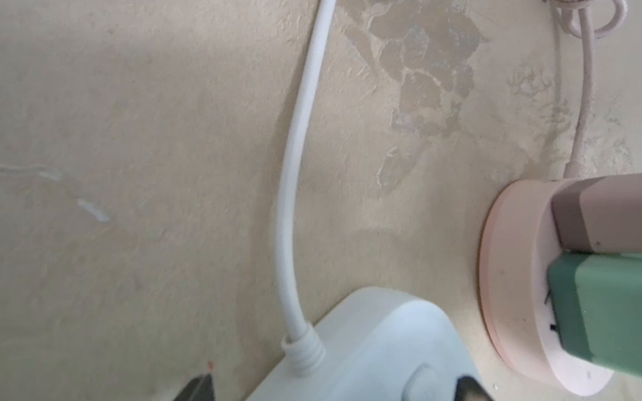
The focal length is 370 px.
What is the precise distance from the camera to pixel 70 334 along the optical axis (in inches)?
4.27

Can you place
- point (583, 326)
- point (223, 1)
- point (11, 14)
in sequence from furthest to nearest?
point (583, 326) > point (223, 1) > point (11, 14)

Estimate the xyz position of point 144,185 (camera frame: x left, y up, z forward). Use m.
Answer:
(0.054, 0.005, 0.117)

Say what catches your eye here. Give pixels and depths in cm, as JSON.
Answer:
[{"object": "pink round socket hub", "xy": [513, 258], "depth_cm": 18.0}, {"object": "strip", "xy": [370, 396], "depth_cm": 12.1}]

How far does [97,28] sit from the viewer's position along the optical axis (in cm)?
10.9

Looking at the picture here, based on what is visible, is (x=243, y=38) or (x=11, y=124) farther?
(x=243, y=38)

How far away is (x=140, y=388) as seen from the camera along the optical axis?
118mm

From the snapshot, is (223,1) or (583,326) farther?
(583,326)

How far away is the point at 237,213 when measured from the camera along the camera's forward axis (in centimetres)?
13.1

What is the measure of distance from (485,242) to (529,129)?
0.278 ft

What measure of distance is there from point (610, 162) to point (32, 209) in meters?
0.357

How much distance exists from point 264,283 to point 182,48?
8.0 centimetres

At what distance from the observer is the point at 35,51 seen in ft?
0.334

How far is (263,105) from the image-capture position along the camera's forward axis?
136mm

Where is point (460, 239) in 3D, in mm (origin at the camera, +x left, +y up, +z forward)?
(-71, -17, 190)

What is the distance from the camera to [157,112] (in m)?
0.118

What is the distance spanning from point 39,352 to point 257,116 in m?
0.087

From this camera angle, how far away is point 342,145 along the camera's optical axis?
15.4 cm
